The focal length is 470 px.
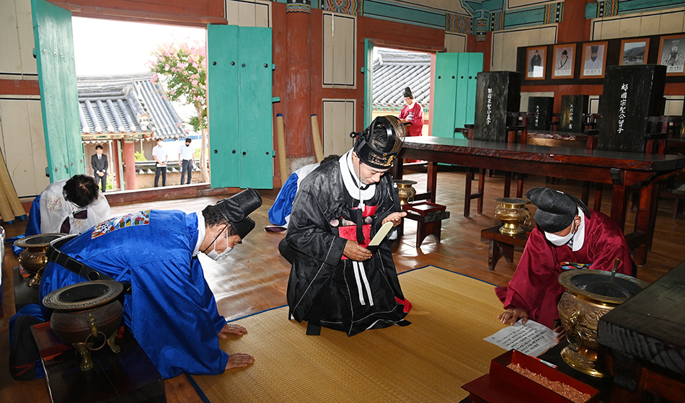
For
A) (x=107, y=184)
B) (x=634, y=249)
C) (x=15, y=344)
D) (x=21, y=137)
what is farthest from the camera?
(x=107, y=184)

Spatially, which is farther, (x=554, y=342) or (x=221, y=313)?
(x=221, y=313)

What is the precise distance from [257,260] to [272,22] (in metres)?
4.42

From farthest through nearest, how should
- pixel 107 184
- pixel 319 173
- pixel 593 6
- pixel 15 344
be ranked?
pixel 107 184
pixel 593 6
pixel 319 173
pixel 15 344

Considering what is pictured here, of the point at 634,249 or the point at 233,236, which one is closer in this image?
the point at 233,236

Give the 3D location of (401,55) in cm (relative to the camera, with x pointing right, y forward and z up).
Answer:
(187, 1480, 465)

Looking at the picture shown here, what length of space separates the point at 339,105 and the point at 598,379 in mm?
6824

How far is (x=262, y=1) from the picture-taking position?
700 centimetres

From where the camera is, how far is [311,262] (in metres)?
2.76

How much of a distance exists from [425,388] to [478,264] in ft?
6.85

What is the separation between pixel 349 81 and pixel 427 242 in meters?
4.20

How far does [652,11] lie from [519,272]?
751cm

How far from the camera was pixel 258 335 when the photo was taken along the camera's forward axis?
2.79 metres

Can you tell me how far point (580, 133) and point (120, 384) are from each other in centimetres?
713

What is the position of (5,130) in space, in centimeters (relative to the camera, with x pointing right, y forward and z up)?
(-398, 550, 83)

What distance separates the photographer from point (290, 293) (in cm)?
287

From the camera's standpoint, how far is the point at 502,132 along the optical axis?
209 inches

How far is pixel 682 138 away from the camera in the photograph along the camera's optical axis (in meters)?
6.45

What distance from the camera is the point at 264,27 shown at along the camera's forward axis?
6.84m

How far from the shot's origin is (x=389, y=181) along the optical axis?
296cm

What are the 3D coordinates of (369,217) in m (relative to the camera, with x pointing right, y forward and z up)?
(0.17, 2.86, -0.10)

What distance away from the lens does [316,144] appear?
302 inches

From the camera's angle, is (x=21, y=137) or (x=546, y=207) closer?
(x=546, y=207)
